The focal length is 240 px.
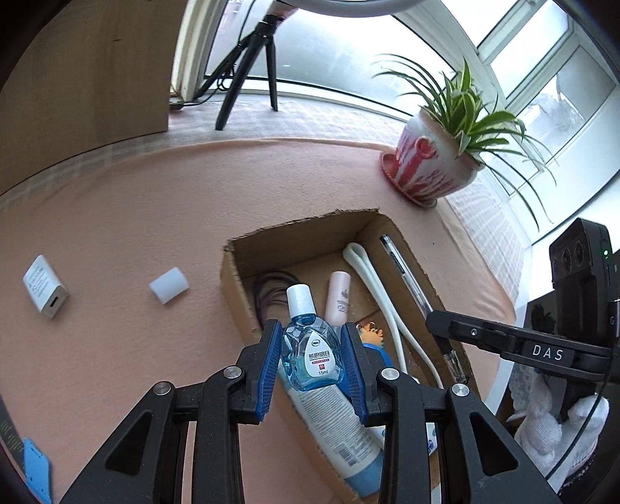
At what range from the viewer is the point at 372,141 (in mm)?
459

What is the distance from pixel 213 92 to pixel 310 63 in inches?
9.42

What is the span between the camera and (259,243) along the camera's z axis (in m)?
0.17

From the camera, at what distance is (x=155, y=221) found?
191 millimetres

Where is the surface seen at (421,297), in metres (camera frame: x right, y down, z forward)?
(0.103, 0.034, 0.205)

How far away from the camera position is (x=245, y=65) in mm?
235

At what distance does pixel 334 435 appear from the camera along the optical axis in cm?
13.8

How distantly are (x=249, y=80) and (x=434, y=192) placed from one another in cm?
41.9

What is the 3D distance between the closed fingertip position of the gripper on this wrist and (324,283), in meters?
0.10

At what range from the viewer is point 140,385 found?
0.415 ft

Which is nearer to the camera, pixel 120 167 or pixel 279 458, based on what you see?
pixel 279 458

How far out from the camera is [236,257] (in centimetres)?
16.4

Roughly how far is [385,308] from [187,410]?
0.19 m

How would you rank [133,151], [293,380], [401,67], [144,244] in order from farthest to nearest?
[401,67] → [133,151] → [144,244] → [293,380]

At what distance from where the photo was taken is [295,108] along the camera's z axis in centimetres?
40.4

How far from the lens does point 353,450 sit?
0.13 metres

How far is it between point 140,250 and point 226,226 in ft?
0.29

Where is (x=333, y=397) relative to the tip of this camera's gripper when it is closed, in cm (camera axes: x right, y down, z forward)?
(1.7, 6.6, 2.6)

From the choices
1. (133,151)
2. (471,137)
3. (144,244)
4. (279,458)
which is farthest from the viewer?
(471,137)

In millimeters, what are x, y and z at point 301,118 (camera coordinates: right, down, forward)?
(-19, -269, 391)

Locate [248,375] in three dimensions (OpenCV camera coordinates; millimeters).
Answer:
(-22, 40, 75)

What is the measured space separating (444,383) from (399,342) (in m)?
0.08

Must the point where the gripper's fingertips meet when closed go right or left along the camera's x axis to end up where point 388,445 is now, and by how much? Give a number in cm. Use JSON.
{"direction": "right", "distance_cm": 2.1}

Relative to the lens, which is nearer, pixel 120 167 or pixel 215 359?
pixel 215 359

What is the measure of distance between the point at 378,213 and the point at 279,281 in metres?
0.12

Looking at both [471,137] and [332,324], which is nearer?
[332,324]

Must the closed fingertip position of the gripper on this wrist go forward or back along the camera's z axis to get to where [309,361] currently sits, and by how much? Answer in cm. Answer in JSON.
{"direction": "back", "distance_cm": 3.1}
